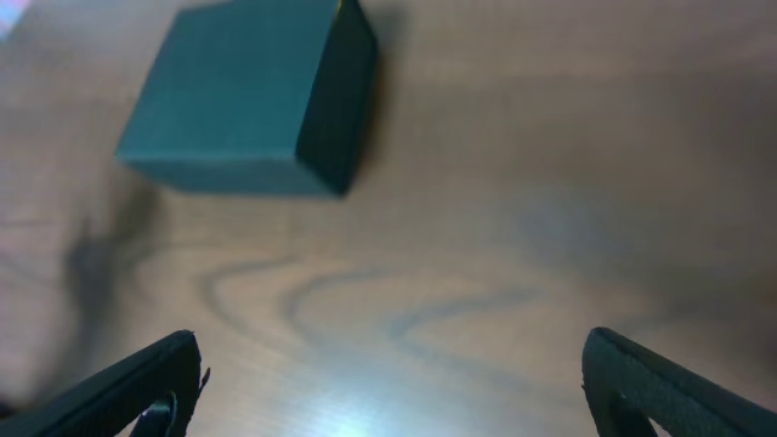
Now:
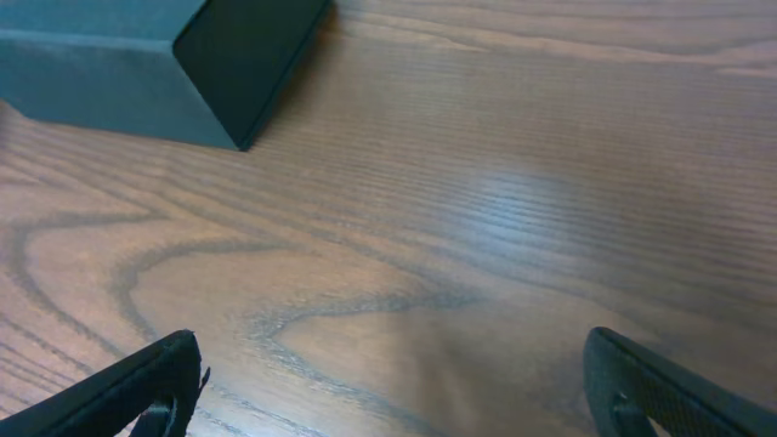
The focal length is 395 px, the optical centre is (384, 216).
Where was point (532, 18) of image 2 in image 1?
[551, 40]
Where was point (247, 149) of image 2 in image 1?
[344, 197]
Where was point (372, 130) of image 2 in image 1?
[435, 167]
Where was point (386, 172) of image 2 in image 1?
[453, 202]
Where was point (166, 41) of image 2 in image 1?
[290, 148]
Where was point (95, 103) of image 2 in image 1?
[233, 185]
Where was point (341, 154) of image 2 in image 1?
[416, 191]
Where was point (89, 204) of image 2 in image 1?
[244, 256]
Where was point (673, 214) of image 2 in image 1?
[681, 206]
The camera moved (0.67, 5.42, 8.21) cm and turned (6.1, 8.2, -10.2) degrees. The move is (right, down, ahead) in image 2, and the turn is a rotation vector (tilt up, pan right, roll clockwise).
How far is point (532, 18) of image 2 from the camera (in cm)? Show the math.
Match in image 1: (551, 40)
Lens distortion: small
Corrected for the turn = (551, 40) rotated by (-6.1, -8.2, 10.2) degrees = (505, 120)
Parallax in y = 120 - 18 = 102 px
Pixels from centre = 120 - 216 = -96 px
Depth = (focal length * move down - pixels from centre * move ahead) / parallax = (395 * 5.42 - (-96) * 8.21) / 102 = (2140.9 - (-788.16)) / 102 = 2929.06 / 102 = 28.7 cm
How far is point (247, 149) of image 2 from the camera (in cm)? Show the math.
Match in image 1: (344, 197)
Lens distortion: small
Corrected for the turn = (344, 197) rotated by (-6.1, -8.2, 10.2) degrees = (286, 227)
Parallax in y = 227 - 149 = 78 px
Pixels from centre = 227 - 216 = 11 px
Depth = (focal length * move down - pixels from centre * move ahead) / parallax = (395 * 5.42 - 11 * 8.21) / 78 = (2140.9 - 90.31) / 78 = 2050.59 / 78 = 26.3 cm
